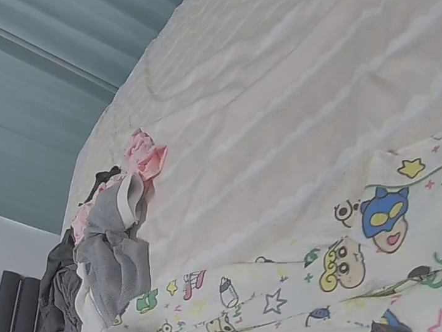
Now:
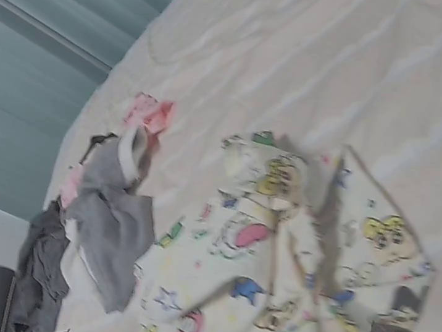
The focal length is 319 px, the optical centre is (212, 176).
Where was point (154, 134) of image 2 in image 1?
[149, 179]
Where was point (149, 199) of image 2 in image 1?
[145, 244]
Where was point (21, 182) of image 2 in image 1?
[42, 197]
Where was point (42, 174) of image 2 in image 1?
[60, 192]
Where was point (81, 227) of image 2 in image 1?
[89, 270]
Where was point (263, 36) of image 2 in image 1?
[238, 91]
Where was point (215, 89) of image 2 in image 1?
[197, 143]
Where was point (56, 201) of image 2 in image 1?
[70, 231]
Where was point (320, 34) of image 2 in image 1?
[284, 99]
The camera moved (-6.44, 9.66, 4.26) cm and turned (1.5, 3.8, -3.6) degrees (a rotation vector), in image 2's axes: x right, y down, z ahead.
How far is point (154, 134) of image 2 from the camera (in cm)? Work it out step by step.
In image 1: (149, 179)
Lens distortion: small
With the camera's turn undone = (149, 179) rotated by (-1.5, -3.8, 3.6) degrees = (126, 183)
Disparity in y = 183 - 134 = 49 px
Pixels from centre = 183 - 176 = 7 px
Depth = (focal length * move down - pixels from centre * move ahead) / disparity = (319 * 9.66 - 7 * 4.26) / 49 = (3081.54 - 29.82) / 49 = 3051.72 / 49 = 62.3 cm
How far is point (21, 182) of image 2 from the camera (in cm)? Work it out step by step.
In image 1: (42, 197)
Lens distortion: too large to triangulate
Depth: about 218.1 cm
